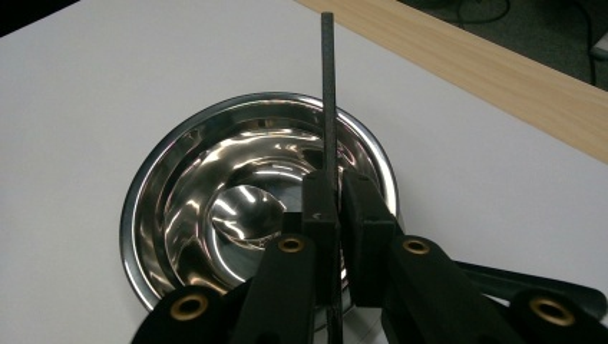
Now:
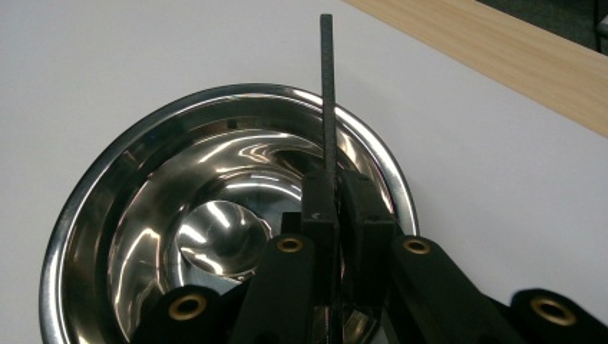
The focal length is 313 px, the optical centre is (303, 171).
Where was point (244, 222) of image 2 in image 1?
[264, 202]
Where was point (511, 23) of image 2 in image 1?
[492, 49]
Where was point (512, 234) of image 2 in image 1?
[482, 218]
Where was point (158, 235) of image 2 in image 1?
[198, 205]
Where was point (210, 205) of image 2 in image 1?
[238, 188]
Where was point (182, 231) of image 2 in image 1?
[216, 205]
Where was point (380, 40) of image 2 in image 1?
[380, 60]
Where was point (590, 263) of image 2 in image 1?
[541, 241]
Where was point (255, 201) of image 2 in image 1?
[274, 186]
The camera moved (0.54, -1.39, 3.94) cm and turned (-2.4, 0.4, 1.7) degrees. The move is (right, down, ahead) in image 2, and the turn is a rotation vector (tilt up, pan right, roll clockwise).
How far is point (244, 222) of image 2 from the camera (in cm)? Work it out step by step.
Same point in image 1: (264, 202)
Lens distortion: small
Without the rotation = (264, 202) rotated by (2.4, -0.4, -1.7) degrees = (263, 190)
Parallax in y = 190 - 222 = -32 px
Pixels from centre = 190 - 171 = 19 px
Depth = (focal length * move down - pixels from centre * move ahead) / parallax = (313 * (-1.39) - 19 * 3.94) / (-32) = (-435.07 - 74.86) / (-32) = -509.93 / (-32) = 15.9 cm
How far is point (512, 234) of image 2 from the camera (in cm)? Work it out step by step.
Same point in image 1: (482, 218)
Lens distortion: small
Without the rotation = (482, 218) rotated by (2.4, -0.4, -1.7) degrees = (479, 199)
Parallax in y = 199 - 234 = -35 px
Pixels from centre = 199 - 171 = 28 px
Depth = (focal length * move down - pixels from centre * move ahead) / parallax = (313 * (-1.39) - 28 * 3.94) / (-35) = (-435.07 - 110.32) / (-35) = -545.39 / (-35) = 15.6 cm
